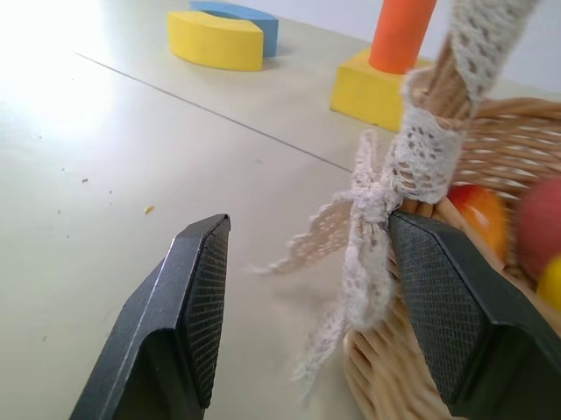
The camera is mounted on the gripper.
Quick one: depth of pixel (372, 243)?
~10.1 centimeters

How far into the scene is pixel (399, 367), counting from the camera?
~11.4 centimeters

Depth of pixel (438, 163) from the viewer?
~9.4 centimeters

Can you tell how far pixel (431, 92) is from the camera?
~9.0 centimeters

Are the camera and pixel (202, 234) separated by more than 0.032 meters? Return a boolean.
true

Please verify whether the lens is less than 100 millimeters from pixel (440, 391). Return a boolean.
true

